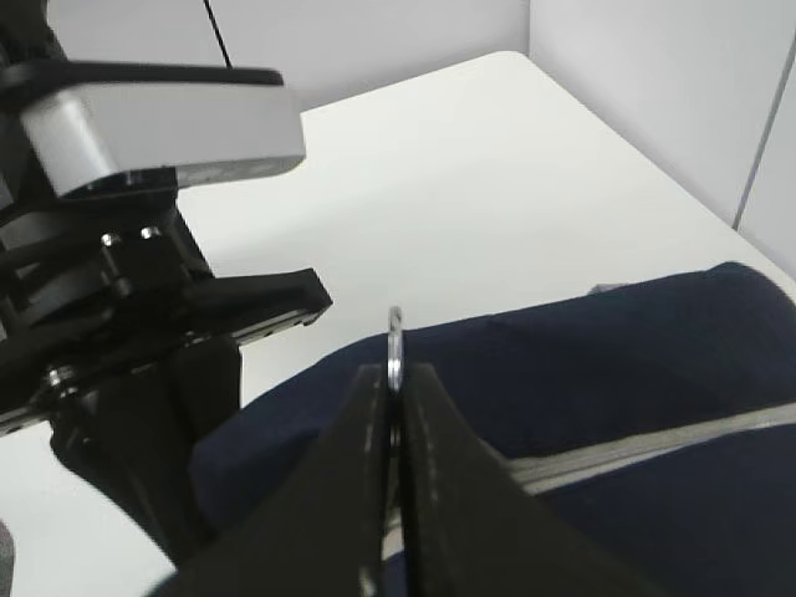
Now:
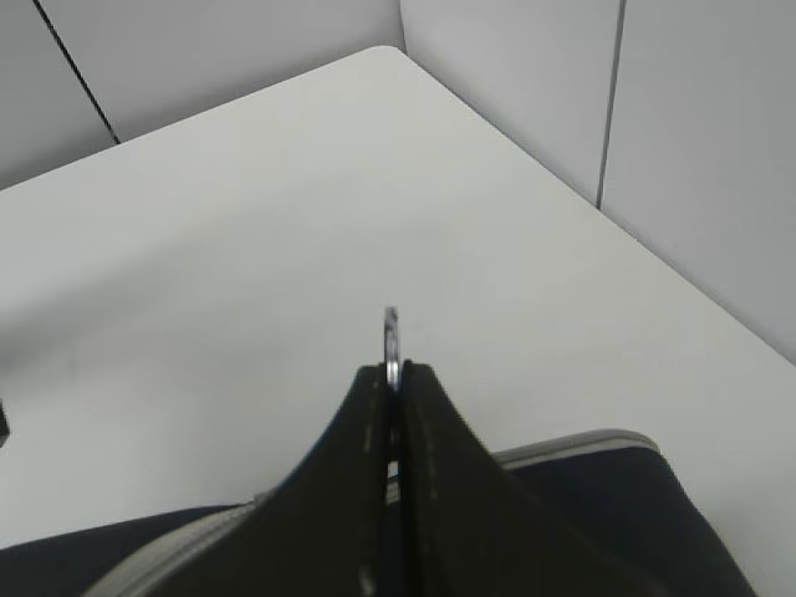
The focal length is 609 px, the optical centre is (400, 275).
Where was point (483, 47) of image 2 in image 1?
[624, 61]
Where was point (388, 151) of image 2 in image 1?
[516, 153]
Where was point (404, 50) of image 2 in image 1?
[529, 56]
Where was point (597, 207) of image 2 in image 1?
[734, 227]
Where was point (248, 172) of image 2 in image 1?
[379, 161]
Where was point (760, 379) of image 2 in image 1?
out of view
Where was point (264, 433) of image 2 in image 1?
hidden
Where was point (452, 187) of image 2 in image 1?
[581, 194]
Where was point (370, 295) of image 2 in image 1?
[499, 289]
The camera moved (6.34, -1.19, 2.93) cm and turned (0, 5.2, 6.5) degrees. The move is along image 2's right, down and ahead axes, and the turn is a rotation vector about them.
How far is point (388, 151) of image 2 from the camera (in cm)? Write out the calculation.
Same point in image 1: (516, 153)
Lens distortion: small
Corrected for the turn = (516, 153) rotated by (0, -5.2, -6.5) degrees = (445, 145)
Shift in x = 445 - 388 = 57 px
Pixels from centre = 445 - 400 = 45 px
Depth = (focal length * move right - pixels from centre * move ahead) / shift = (609 * 6.34 - 45 * 2.93) / 57 = (3861.06 - 131.85) / 57 = 3729.21 / 57 = 65.4 cm
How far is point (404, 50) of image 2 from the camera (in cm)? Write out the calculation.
Same point in image 1: (529, 56)
Lens distortion: small
Corrected for the turn = (529, 56) rotated by (0, -5.2, -6.5) degrees = (447, 49)
Shift in x = 447 - 404 = 43 px
Pixels from centre = 447 - 400 = 47 px
Depth = (focal length * move right - pixels from centre * move ahead) / shift = (609 * 6.34 - 47 * 2.93) / 43 = (3861.06 - 137.71) / 43 = 3723.35 / 43 = 86.6 cm
